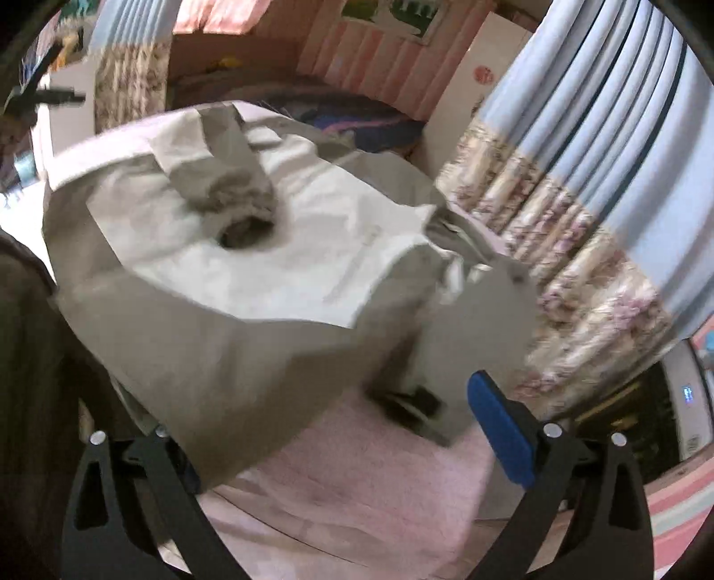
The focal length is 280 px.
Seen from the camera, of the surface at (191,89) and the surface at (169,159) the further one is the surface at (191,89).
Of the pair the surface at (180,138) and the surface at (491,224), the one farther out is the surface at (491,224).
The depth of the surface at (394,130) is 1.947 metres.
